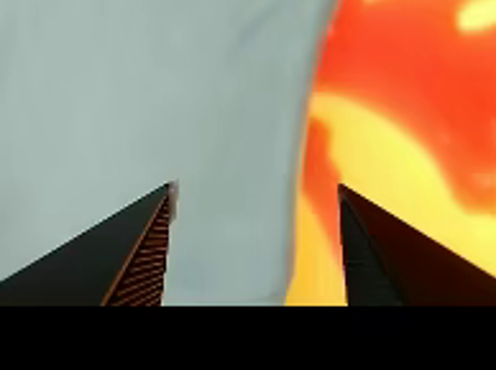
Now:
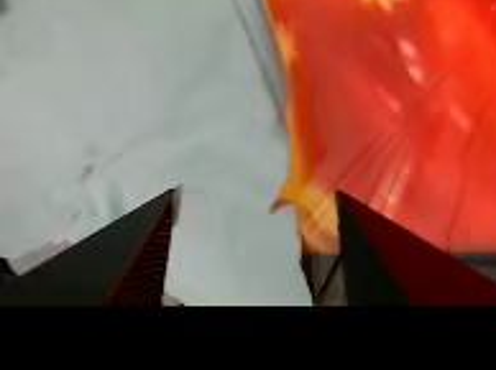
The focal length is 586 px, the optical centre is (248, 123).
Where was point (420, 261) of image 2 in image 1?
on the gripper
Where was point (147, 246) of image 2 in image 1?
on the gripper
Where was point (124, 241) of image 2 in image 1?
on the gripper
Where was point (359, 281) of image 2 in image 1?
on the gripper
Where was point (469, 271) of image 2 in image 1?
on the gripper
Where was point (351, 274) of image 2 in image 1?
on the gripper
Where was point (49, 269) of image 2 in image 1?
on the gripper
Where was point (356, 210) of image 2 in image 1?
on the gripper
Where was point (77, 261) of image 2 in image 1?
on the gripper
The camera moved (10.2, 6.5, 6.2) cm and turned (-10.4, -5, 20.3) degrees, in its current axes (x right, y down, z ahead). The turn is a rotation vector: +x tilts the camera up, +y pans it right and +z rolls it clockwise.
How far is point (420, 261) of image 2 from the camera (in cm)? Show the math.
In image 1: it moves with the camera, so can't triangulate
Depth ≈ 11.9 cm
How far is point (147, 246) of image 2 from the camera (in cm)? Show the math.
In image 1: it moves with the camera, so can't triangulate
Depth ≈ 13.1 cm
